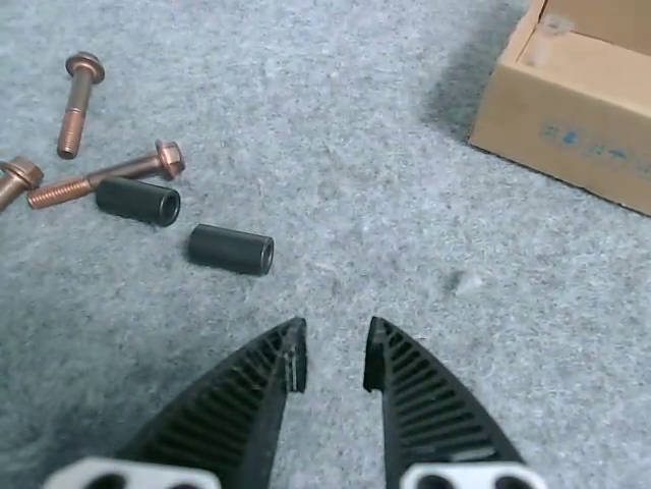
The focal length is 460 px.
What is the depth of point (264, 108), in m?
0.273
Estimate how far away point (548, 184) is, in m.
0.246
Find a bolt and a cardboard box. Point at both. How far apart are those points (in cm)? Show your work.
Bolt: at (166, 163), depth ~ 22.7 cm
Cardboard box: at (566, 104), depth ~ 21.6 cm
Gap across the image ~ 19.3 cm
Depth gap = 22.7 - 21.6 = 1.1 cm
Distance = sqrt(gap across the image**2 + depth gap**2) = sqrt(19.3**2 + 1.1**2) = 19.3 cm
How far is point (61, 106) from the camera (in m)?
0.267
